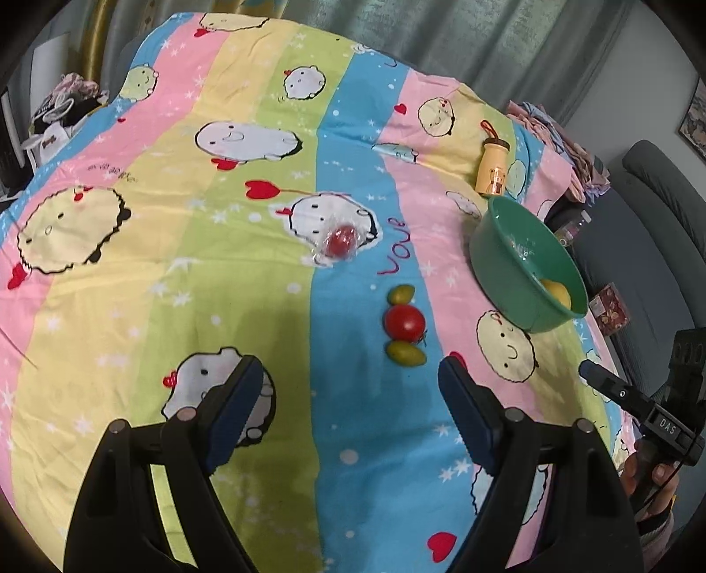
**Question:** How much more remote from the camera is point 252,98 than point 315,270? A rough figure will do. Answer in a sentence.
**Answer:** The depth of point 252,98 exceeds that of point 315,270 by 14 cm.

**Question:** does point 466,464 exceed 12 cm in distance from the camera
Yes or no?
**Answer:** Yes

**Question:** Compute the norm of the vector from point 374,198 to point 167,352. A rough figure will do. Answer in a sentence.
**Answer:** The Euclidean distance from point 374,198 to point 167,352 measures 30 cm.

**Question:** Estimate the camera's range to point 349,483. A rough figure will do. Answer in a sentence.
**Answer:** The depth at point 349,483 is 14 cm.

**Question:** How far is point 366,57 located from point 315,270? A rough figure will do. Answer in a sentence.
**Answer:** The actual distance between point 366,57 and point 315,270 is close to 48 cm.

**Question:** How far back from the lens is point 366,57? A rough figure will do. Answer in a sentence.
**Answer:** The z-distance from the camera to point 366,57 is 39 cm.

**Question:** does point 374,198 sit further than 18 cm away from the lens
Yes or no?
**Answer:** Yes

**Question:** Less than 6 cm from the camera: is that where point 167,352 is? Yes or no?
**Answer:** No

